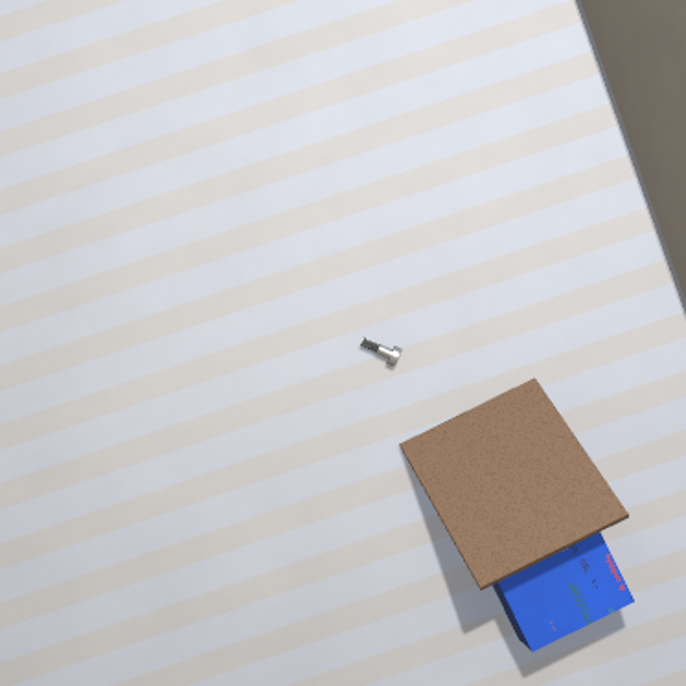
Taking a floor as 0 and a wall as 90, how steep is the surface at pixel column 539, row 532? about 36 deg
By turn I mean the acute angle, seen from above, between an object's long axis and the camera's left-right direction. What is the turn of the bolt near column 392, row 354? about 25 deg
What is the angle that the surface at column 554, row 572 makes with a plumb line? about 90 deg
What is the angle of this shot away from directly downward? about 4 deg
